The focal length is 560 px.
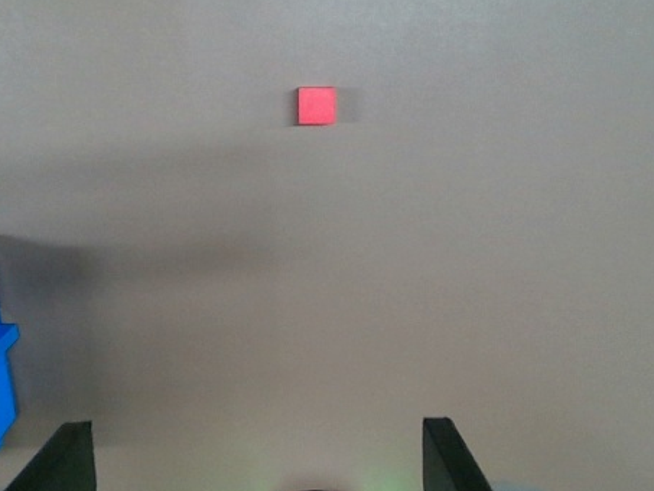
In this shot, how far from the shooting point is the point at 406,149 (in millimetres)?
591

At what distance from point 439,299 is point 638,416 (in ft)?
0.99

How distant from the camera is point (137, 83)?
55.5cm

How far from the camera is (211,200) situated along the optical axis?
1.963 feet

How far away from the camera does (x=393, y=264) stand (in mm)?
632

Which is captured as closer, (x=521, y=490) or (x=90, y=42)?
(x=90, y=42)

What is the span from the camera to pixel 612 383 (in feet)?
2.27

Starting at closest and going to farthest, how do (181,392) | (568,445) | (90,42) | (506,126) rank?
(90,42) < (506,126) < (181,392) < (568,445)

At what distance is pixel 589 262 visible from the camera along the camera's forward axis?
641 millimetres

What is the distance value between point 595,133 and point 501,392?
0.32 metres

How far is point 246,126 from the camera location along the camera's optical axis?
0.57m

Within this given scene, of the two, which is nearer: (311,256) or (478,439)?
(311,256)

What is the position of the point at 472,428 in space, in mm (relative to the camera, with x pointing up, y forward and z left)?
(-225, 706, -179)

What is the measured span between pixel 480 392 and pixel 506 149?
29.4cm

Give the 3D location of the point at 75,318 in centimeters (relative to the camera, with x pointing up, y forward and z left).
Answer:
(-8.5, 63.6, 29.2)

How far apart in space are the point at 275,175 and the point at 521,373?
37.8cm

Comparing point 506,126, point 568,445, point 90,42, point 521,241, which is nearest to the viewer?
point 90,42

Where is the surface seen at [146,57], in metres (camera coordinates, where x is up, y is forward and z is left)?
(0.190, 0.547, 0.182)

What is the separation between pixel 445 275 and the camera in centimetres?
63.9

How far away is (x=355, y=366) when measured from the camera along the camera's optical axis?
26.41 inches

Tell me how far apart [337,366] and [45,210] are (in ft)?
1.23

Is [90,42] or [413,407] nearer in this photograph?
[90,42]

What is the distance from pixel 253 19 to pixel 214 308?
1.038 ft
